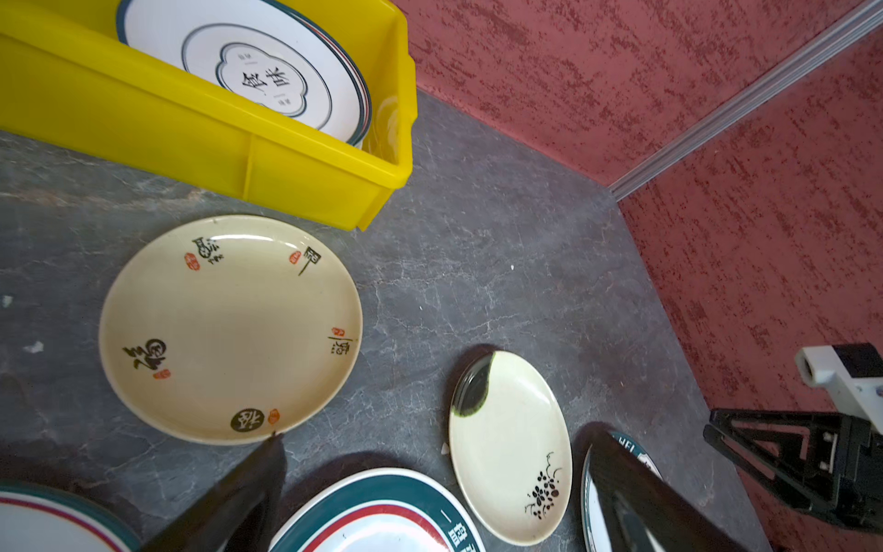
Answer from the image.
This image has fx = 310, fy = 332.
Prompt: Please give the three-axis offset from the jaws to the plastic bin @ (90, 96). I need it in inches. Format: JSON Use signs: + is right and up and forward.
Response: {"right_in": -7.7, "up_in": 3.7, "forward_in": 5.6}

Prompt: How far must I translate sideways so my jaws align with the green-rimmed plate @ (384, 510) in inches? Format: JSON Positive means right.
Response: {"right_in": -1.4}

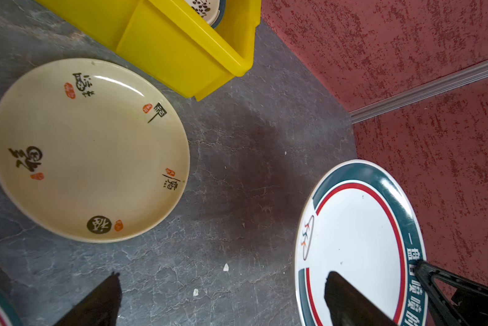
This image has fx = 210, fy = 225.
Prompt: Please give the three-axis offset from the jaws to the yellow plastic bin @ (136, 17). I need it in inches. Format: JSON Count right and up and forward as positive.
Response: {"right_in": -2.8, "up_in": 4.5, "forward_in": 5.9}

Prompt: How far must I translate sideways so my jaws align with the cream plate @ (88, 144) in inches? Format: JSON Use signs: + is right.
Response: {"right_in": -4.6}

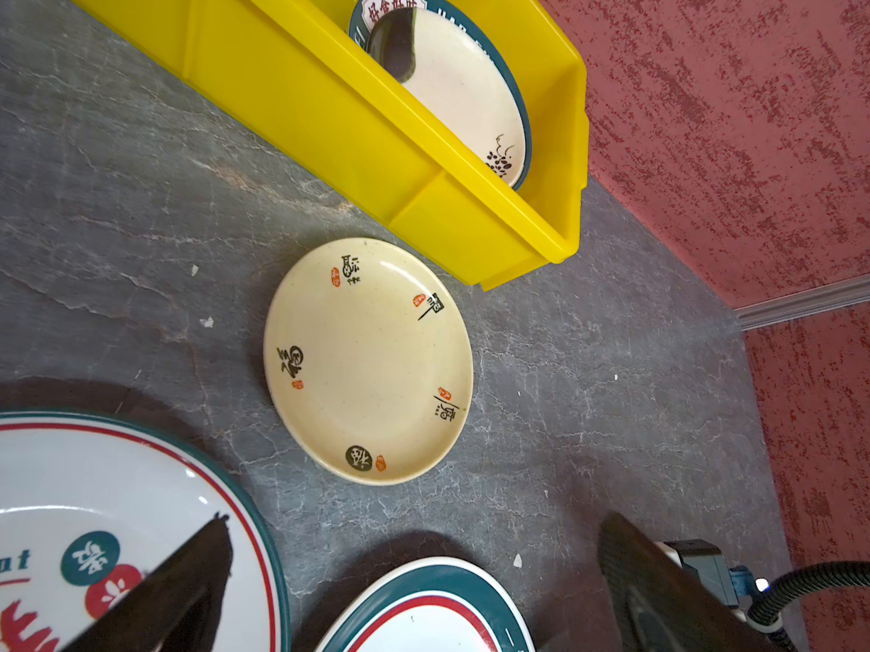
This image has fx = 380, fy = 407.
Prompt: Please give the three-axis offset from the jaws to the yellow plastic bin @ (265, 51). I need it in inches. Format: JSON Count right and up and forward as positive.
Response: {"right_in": -3.0, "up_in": 4.7, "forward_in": 7.0}

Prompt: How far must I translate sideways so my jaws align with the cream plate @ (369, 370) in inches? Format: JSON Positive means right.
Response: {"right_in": -1.1}

